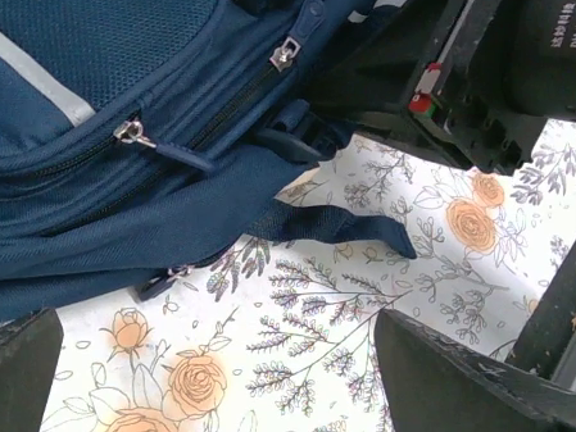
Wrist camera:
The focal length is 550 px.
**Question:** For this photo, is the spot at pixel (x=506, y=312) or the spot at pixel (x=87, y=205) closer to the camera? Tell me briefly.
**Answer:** The spot at pixel (x=87, y=205) is the nearer one.

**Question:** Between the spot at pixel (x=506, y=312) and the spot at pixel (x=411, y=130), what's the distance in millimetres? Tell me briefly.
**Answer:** roughly 169 millimeters

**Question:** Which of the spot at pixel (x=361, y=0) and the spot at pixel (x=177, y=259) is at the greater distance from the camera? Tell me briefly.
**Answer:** That's the spot at pixel (x=361, y=0).

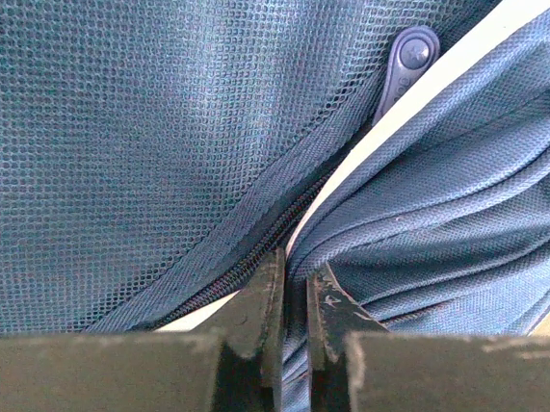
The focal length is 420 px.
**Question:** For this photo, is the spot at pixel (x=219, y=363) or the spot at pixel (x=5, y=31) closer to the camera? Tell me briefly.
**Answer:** The spot at pixel (x=219, y=363) is the nearer one.

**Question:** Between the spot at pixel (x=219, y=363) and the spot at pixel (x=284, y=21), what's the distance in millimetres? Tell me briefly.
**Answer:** roughly 118 millimeters

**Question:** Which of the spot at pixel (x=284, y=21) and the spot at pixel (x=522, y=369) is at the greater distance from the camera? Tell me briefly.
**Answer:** That's the spot at pixel (x=284, y=21).

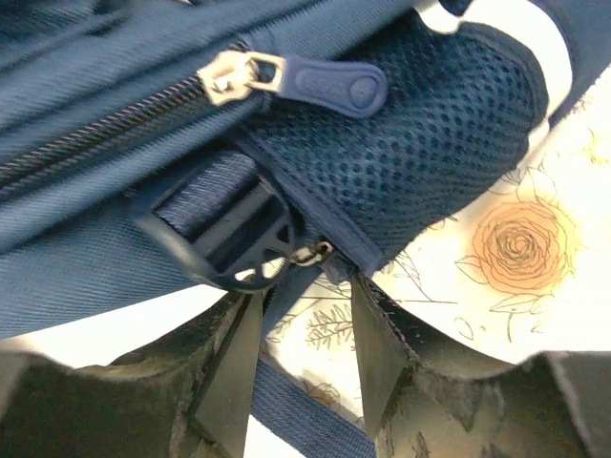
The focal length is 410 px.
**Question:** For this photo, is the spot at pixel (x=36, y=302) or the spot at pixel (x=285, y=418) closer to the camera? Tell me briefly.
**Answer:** The spot at pixel (x=36, y=302) is the nearer one.

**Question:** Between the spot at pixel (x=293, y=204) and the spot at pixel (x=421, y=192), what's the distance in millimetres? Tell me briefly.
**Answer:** roughly 35 millimeters

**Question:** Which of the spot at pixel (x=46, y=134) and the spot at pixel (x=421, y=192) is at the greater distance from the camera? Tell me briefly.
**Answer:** That's the spot at pixel (x=421, y=192).

